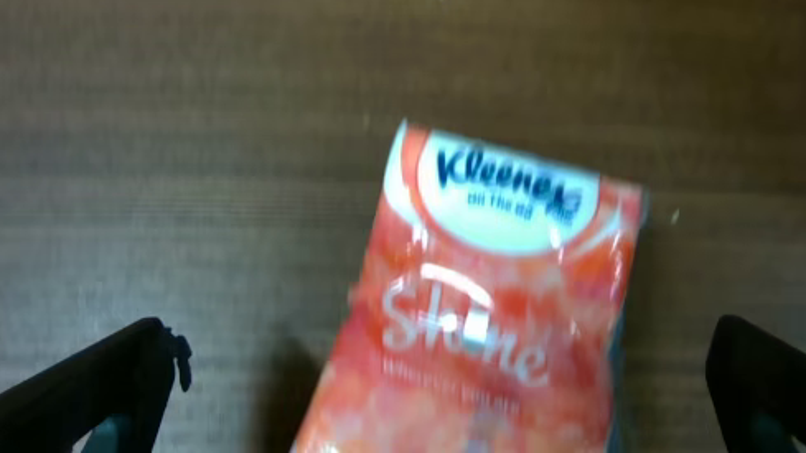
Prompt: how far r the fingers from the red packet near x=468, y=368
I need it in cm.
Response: Distance is 0.7 centimeters.

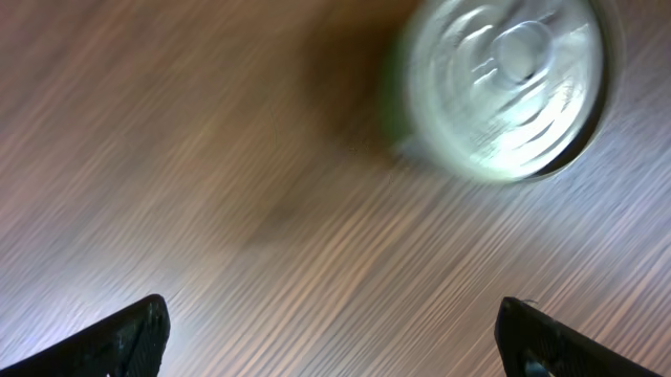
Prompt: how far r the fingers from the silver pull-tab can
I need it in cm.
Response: Distance is 9.8 centimeters.

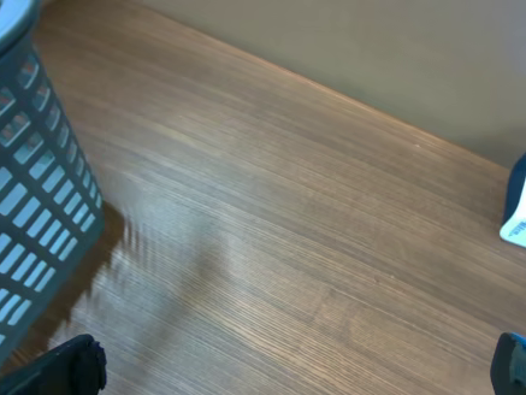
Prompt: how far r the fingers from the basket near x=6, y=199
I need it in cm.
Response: Distance is 29.8 centimeters.

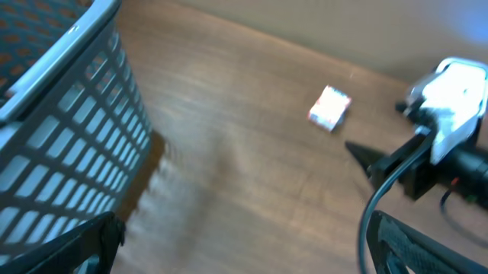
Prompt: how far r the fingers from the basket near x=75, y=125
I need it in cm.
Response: Distance is 20.4 centimeters.

